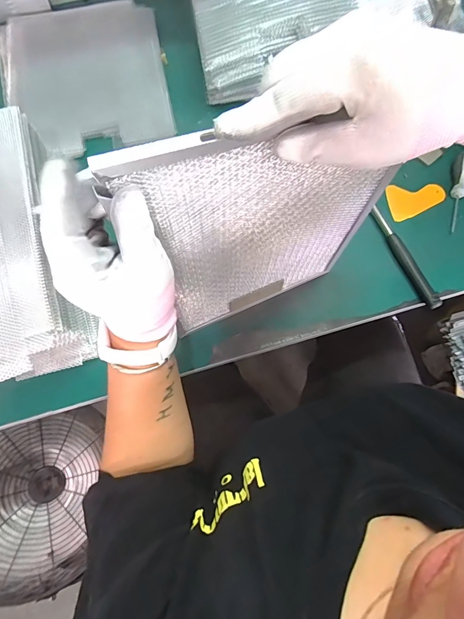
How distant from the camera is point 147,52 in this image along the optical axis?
68.4cm

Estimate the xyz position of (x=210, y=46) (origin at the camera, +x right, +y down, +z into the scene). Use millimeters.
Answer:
(-36, -444, 602)

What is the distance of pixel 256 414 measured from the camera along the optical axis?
0.77 m

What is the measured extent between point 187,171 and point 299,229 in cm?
17.6

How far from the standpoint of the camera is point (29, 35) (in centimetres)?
71.5

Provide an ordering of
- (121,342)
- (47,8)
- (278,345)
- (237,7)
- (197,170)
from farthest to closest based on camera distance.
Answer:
(47,8) > (237,7) > (278,345) > (121,342) > (197,170)

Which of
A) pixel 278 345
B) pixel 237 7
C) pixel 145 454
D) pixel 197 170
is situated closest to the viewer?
pixel 197 170

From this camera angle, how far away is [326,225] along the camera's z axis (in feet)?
1.32

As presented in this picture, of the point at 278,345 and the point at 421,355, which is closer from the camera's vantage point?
the point at 278,345

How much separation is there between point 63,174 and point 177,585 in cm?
25.6

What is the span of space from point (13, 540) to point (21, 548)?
1.05 inches

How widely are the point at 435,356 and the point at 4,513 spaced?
1338 mm

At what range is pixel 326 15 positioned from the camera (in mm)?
564

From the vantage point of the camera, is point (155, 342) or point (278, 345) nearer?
point (155, 342)

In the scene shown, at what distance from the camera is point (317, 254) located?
483mm

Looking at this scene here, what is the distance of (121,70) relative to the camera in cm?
67.3

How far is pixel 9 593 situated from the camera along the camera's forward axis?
30.41 inches

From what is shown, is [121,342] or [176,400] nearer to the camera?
[121,342]

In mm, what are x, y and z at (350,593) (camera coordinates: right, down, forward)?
(66, 158, 201)

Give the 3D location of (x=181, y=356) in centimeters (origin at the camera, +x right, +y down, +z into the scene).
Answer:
(-7.6, 7.0, 54.3)

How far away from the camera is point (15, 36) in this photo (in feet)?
2.35

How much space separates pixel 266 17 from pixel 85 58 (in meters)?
0.35

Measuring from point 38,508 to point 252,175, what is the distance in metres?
0.93
